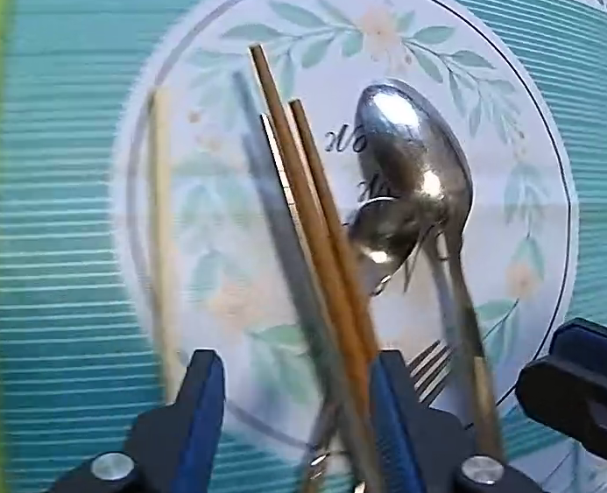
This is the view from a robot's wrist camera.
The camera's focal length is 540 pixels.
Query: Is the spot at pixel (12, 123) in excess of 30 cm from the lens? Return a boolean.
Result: false
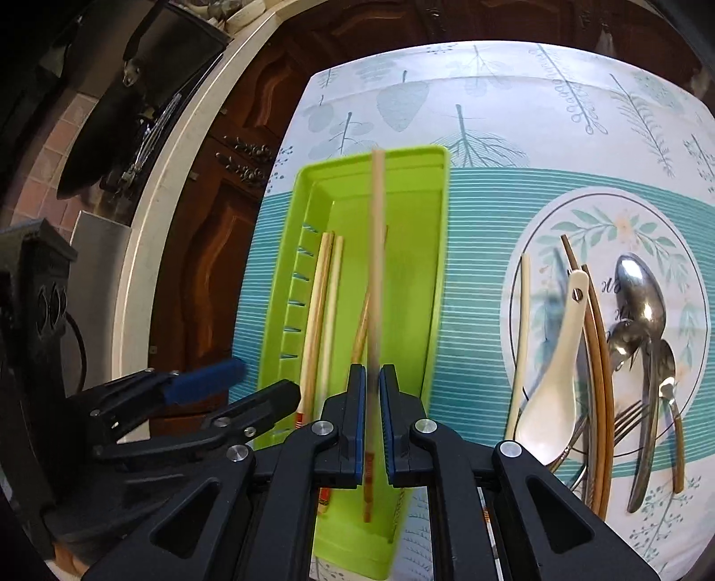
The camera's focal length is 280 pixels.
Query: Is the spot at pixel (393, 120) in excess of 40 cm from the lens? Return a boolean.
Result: false
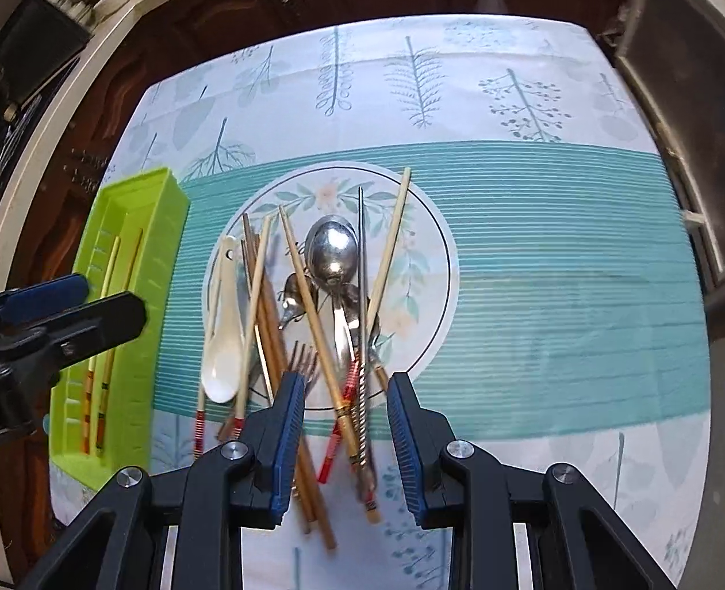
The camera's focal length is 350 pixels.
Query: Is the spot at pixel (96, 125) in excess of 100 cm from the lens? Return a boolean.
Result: false
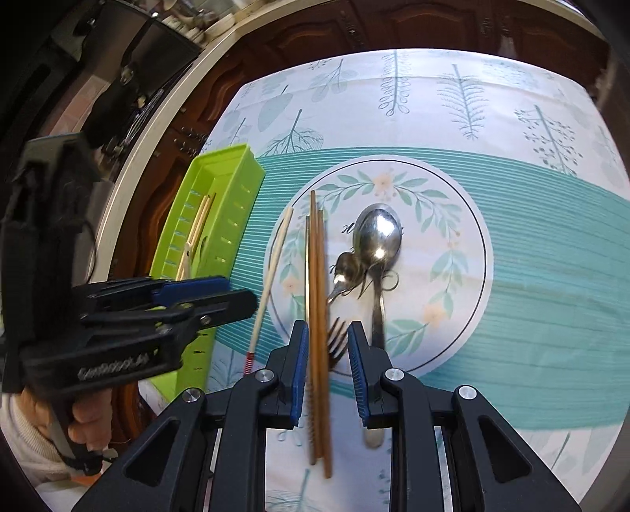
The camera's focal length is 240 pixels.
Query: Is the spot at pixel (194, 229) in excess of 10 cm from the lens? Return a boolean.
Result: true
